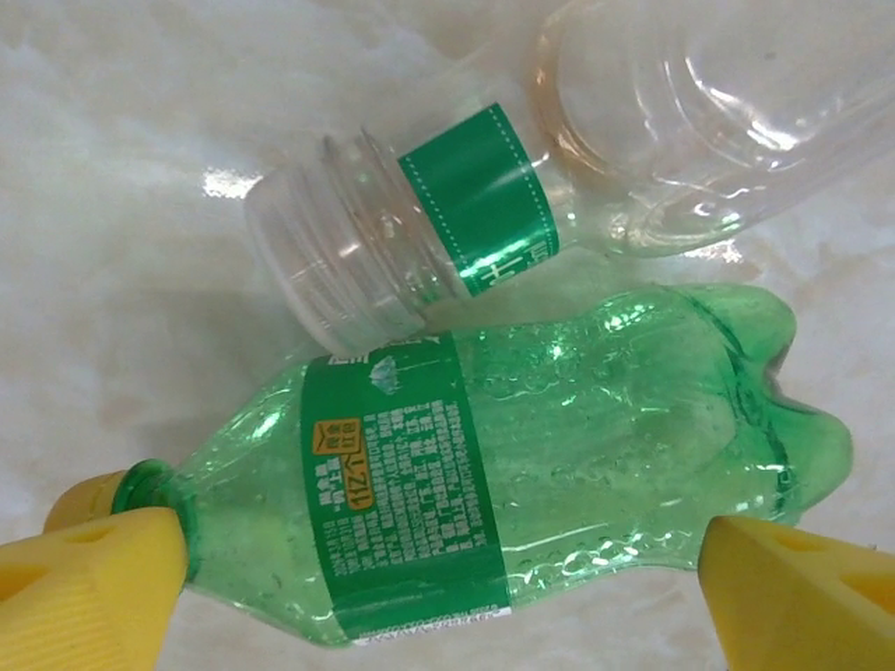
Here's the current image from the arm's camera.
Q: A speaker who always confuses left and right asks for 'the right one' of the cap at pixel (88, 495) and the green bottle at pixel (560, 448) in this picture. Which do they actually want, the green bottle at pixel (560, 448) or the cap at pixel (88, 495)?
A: the cap
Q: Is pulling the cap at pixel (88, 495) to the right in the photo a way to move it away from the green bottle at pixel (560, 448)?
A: no
